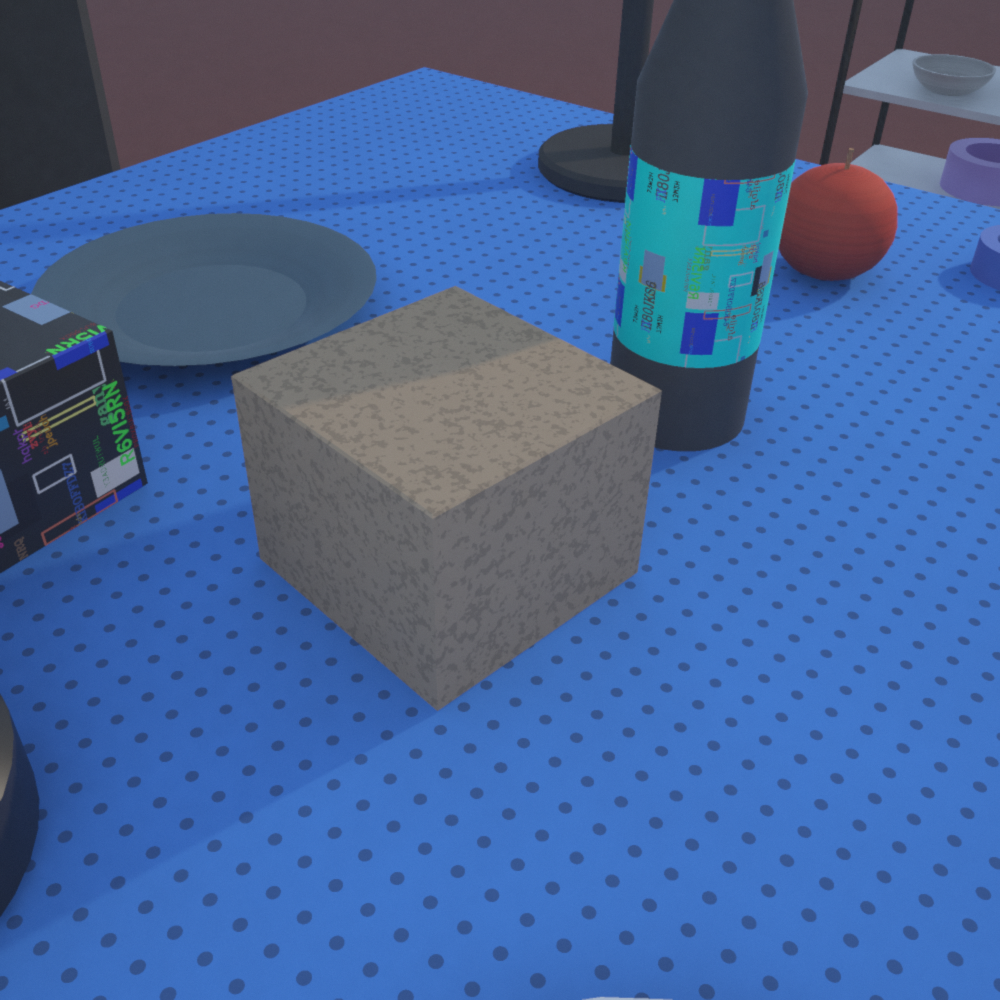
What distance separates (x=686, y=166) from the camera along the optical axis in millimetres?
365

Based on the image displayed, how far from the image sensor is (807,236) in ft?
1.750

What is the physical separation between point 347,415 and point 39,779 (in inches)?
5.36

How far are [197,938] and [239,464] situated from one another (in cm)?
20.4

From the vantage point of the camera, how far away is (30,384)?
1.145 ft

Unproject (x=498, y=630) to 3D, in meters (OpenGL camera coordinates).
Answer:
(0.000, -0.040, -0.325)

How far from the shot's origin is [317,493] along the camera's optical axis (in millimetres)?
319

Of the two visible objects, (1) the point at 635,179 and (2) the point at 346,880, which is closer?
(2) the point at 346,880

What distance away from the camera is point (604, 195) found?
0.640 metres

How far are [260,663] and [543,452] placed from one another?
0.117 metres

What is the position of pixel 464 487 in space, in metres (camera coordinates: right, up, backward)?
(-0.010, 0.003, -0.285)

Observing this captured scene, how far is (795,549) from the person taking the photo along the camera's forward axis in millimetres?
387

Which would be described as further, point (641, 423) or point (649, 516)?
point (649, 516)

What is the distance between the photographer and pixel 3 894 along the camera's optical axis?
262 mm

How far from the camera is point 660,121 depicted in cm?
36.3

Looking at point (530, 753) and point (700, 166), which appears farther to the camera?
point (700, 166)

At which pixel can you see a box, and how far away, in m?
[447, 483], 0.286 m

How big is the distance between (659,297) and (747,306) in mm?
34
